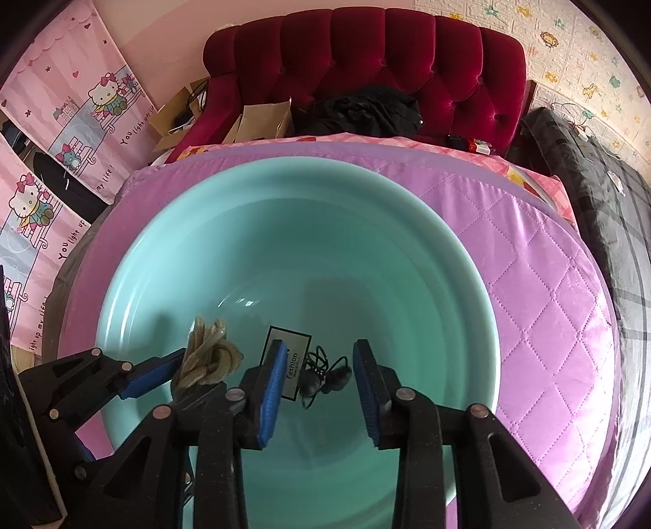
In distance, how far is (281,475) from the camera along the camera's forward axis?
0.157 m

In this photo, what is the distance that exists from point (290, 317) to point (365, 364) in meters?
0.128

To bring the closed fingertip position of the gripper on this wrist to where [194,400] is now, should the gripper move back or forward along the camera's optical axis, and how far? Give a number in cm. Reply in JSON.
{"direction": "back", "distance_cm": 1.8}

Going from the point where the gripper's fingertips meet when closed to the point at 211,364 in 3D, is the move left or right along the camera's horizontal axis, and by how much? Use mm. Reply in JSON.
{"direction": "left", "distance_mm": 64}

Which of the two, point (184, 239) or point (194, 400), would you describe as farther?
point (184, 239)

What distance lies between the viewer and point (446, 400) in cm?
11.3

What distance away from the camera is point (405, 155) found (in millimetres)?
268

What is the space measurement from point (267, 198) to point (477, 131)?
37.35 inches

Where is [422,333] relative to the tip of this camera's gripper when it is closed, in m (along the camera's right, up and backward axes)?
(0.064, 0.004, -0.020)

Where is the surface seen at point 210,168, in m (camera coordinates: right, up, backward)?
(-0.159, 0.164, -0.309)

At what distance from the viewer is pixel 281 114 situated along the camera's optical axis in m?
0.752

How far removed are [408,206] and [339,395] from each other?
14.9cm

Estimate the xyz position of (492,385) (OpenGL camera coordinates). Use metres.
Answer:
(0.082, -0.049, -0.092)

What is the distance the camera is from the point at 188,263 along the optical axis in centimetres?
19.4

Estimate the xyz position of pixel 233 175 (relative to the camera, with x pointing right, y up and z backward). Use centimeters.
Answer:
(-6.6, 8.0, -16.7)

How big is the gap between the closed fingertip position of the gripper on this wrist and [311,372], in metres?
0.078

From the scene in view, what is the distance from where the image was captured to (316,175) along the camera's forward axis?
159mm

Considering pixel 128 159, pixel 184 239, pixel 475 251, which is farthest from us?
pixel 128 159

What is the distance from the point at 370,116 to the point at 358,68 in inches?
9.80

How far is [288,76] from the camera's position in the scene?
2.247ft

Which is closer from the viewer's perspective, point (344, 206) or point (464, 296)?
point (464, 296)

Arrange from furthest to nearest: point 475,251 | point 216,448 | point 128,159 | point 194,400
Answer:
point 128,159
point 475,251
point 194,400
point 216,448

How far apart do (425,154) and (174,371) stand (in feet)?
1.120

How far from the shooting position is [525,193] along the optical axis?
220 millimetres

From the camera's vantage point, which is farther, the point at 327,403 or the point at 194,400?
the point at 327,403

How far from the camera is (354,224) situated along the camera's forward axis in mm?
167

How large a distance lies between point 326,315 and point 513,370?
178mm
